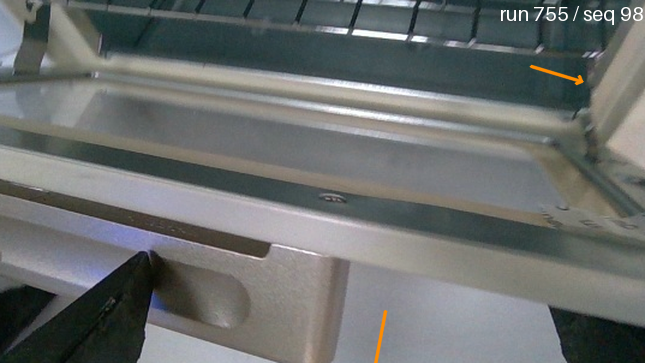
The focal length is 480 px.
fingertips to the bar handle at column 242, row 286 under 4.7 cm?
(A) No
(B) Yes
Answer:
B
